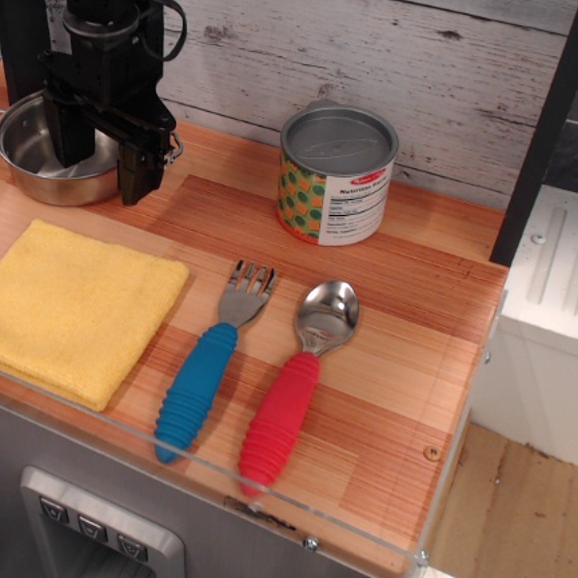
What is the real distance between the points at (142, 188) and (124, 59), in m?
0.081
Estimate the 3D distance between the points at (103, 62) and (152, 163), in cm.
6.5
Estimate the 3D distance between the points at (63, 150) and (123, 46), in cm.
9.3
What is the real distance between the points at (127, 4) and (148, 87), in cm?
5.2
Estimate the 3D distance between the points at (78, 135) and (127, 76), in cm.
7.1
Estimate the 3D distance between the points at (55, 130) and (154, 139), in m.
0.073
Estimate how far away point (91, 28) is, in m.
0.411
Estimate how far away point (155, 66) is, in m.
0.457
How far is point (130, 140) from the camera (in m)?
0.444
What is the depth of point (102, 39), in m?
0.410
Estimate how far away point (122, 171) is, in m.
0.461
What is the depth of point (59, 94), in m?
0.474
